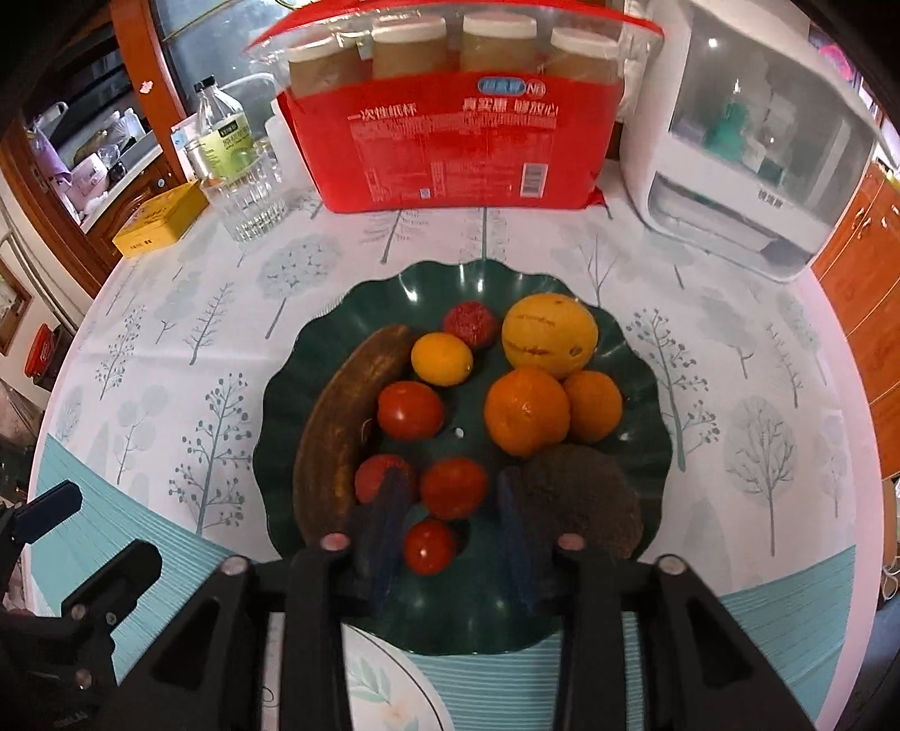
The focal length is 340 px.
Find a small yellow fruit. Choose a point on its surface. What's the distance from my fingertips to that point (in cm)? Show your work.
Where the fingertips would meet: pixel (454, 481), depth ≈ 12.9 cm
Small yellow fruit: pixel (442, 359), depth ≈ 18.7 cm
Forward = object depth - fingertip depth = 18.7 - 12.9 = 5.8 cm
Right of the fingertips ≈ -0.6 cm
Down from the fingertips ≈ -5.2 cm
Distance = √(forward² + right² + down²) = √(5.8² + (-0.6)² + (-5.2)²) = 7.8 cm
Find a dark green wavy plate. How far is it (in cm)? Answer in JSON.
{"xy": [464, 610], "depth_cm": 14.5}
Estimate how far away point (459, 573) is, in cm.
16.0
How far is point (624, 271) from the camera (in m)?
0.257
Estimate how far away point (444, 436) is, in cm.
19.4
